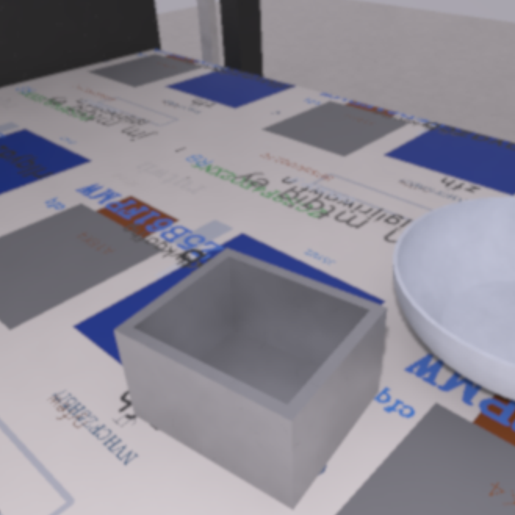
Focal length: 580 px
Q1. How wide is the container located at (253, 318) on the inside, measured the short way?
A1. roughly 0.08 m

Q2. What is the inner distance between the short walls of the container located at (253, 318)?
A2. roughly 0.10 m

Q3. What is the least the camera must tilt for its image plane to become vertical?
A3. roughly 33 degrees

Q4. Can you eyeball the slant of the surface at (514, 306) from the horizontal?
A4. roughly 0 degrees

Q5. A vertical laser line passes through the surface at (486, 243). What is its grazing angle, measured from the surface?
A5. roughly 40 degrees

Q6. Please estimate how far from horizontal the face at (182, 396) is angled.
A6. roughly 90 degrees

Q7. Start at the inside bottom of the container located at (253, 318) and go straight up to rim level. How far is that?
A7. roughly 0.06 m

